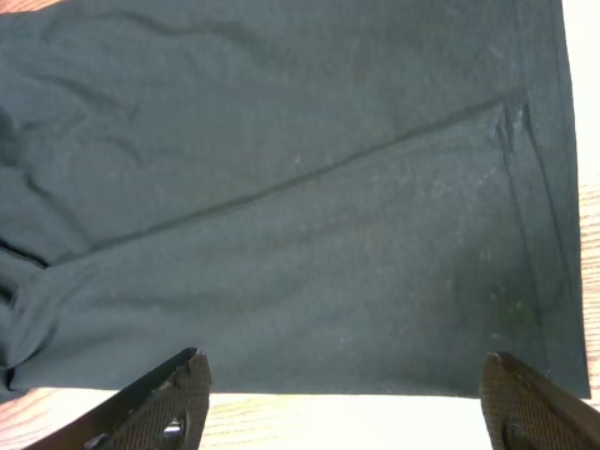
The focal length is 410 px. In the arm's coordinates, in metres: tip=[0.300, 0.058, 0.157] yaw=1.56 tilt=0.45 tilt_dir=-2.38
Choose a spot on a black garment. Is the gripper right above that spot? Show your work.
Black garment: pixel (263, 175)
Spot straight below the gripper: (431, 250)
Gap right in the picture ≈ -0.120 m
Gap up in the picture ≈ 0.046 m
Picture right, in the arm's axes = (cos(yaw), sin(yaw)) = (cos(1.56), sin(1.56)) = (0.011, 1.000)
Picture up, in the arm's axes = (-sin(yaw), cos(yaw)) = (-1.000, 0.011)
Move = gap right × picture right + gap up × picture up = -0.120 × (0.011, 1.000) + 0.046 × (-1.000, 0.011) = (-0.047, -0.119) m
Goal = tip + move = (0.300, 0.058) + (-0.047, -0.119) = (0.253, -0.061) m
Length of the move = √((-0.047)² + (-0.119)²) = 0.128 m
Lined up (within 0.02 m)? 0.128 ≥ 0.02, so no
